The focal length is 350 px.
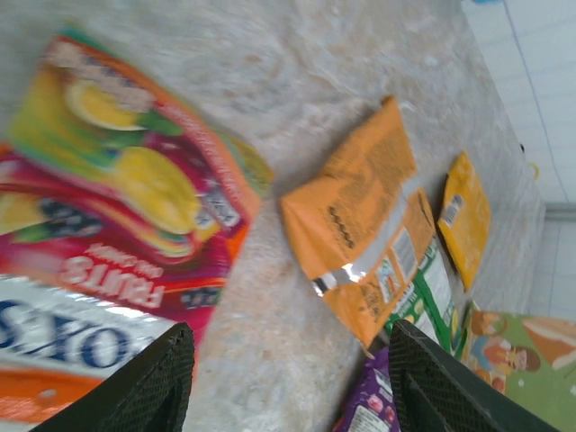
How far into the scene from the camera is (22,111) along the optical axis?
140 mm

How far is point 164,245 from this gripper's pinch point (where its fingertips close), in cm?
10.2

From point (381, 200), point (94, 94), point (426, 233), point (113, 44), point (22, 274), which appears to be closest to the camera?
point (22, 274)

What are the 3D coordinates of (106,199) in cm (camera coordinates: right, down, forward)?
(-7.7, -0.8, 15.1)

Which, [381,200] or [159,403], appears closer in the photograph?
[159,403]

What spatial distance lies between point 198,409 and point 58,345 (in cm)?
10.9

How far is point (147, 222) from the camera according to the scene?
0.165m

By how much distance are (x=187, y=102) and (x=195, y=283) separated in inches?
4.14

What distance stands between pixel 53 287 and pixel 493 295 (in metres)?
0.630

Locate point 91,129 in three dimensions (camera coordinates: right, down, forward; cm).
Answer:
(-8.4, -3.8, 14.9)

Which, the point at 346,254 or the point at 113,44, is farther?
the point at 346,254

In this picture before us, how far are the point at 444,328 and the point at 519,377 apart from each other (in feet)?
0.402

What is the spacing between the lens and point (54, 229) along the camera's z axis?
0.139m

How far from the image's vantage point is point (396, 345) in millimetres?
88

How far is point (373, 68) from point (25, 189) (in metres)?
0.299

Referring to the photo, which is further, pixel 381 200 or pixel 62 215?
pixel 381 200

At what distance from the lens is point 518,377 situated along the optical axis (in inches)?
16.02

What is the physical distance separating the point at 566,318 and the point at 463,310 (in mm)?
444

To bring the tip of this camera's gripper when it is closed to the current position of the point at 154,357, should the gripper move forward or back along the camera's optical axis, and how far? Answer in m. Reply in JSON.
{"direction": "back", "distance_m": 0.024}

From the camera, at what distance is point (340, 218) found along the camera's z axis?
25.6 centimetres

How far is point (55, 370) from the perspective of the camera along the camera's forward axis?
0.481 feet

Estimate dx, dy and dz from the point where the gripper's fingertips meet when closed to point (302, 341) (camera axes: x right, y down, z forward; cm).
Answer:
(1.1, 6.5, 18.4)

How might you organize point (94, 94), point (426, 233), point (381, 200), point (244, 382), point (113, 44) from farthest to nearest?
point (426, 233), point (381, 200), point (244, 382), point (113, 44), point (94, 94)

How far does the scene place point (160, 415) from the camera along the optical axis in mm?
78

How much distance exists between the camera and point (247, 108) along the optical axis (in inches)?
9.31

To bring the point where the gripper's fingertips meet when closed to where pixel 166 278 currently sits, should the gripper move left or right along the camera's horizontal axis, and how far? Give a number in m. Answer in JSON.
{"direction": "left", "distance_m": 0.061}

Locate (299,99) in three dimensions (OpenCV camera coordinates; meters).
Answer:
(0.009, -0.090, 0.268)
